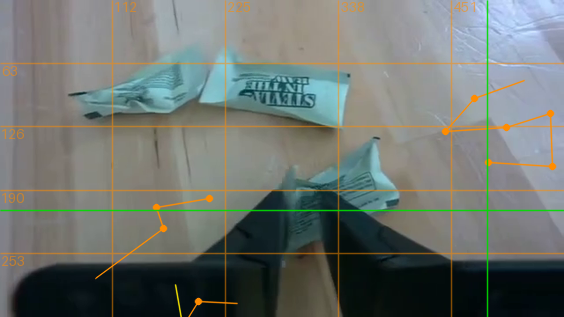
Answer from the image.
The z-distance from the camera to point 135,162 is 0.120 m.
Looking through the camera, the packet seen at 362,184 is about 0.103 m away.
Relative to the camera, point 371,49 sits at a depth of 0.134 m.
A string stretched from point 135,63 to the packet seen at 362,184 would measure 0.119 m.
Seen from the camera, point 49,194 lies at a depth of 0.118 m.
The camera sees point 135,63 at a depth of 0.138 m.
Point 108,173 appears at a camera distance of 0.120 m.
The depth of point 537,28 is 0.133 m.
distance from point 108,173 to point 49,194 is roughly 0.025 m
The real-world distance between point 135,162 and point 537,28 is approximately 0.193 m.
